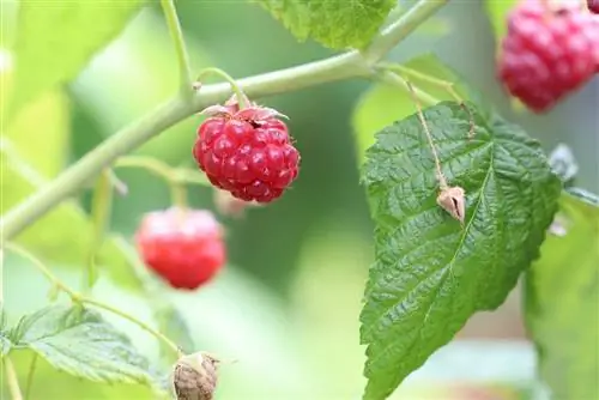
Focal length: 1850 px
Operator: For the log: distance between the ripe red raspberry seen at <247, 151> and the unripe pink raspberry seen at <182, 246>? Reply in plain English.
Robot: Best guess: 94 mm.
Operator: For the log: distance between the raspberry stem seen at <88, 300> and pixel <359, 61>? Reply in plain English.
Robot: Best guess: 60 mm.
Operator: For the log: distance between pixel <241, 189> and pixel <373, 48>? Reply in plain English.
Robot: Best guess: 36 mm.
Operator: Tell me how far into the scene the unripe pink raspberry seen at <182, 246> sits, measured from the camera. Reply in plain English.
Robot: Its depth is about 380 mm.
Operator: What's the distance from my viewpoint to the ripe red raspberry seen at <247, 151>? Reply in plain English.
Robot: Its depth is about 289 mm.
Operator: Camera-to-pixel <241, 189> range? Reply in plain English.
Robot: Roughly 290 mm from the viewpoint.
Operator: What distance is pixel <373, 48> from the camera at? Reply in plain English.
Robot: Depth: 308 mm.
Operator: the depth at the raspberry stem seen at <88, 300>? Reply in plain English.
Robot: 302 mm, roughly.
